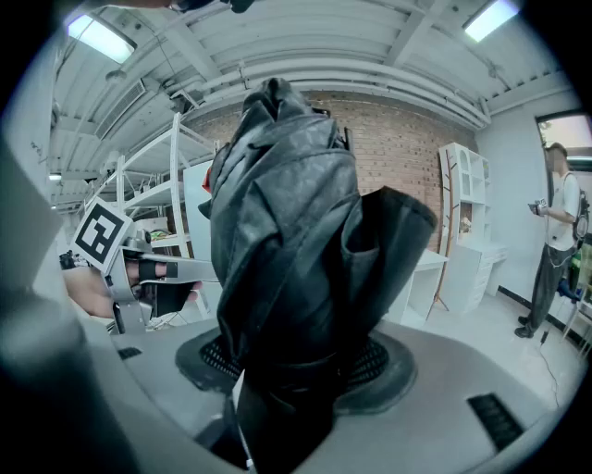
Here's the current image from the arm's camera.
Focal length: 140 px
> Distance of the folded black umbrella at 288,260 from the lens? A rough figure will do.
0.06 meters
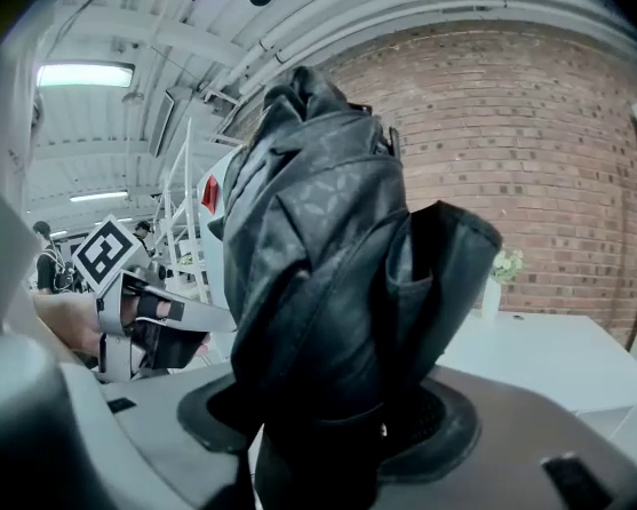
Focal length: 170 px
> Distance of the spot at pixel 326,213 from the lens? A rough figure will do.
0.06 meters
